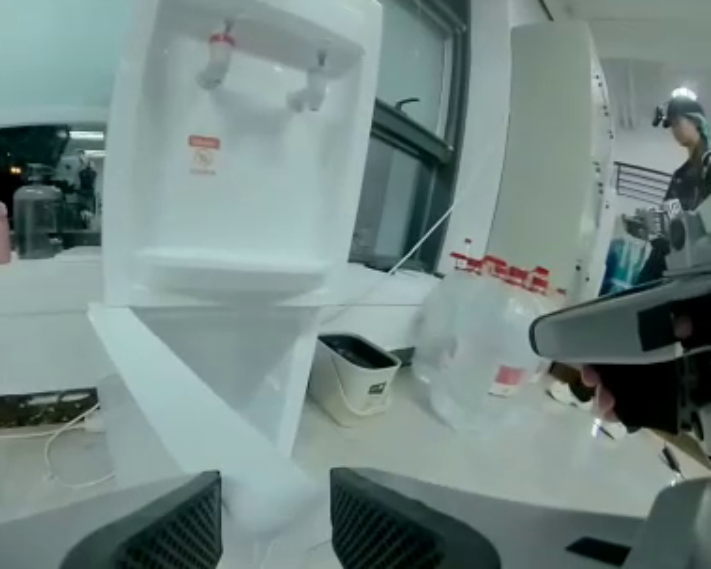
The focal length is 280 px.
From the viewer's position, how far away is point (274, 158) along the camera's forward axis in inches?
12.58

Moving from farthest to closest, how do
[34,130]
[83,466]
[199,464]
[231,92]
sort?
[34,130] → [83,466] → [231,92] → [199,464]

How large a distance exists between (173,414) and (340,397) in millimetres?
627

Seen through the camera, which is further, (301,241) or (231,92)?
(301,241)

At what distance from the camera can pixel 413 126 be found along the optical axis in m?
1.315

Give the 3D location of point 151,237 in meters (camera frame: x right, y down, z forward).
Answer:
(-0.204, -0.057, 0.241)

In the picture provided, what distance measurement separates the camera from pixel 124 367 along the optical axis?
128 mm

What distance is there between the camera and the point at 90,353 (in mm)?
409

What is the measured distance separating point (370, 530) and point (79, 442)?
0.672 metres

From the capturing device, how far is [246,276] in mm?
287

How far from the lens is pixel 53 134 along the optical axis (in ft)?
1.631

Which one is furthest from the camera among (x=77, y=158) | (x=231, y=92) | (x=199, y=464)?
(x=77, y=158)

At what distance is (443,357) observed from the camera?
0.951 metres

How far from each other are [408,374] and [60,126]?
146.5 centimetres

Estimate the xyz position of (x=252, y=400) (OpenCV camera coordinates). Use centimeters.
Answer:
(-18.5, 21.7, 47.0)

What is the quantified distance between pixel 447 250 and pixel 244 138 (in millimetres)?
1424

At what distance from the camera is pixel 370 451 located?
25.25 inches

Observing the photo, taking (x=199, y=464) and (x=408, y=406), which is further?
(x=408, y=406)

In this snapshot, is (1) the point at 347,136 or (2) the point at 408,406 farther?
(2) the point at 408,406

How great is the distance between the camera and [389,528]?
71 mm

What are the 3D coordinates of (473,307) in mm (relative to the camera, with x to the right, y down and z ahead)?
(371, 62, 907)

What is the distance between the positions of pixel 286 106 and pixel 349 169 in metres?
0.108

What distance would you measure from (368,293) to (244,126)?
71.5 cm
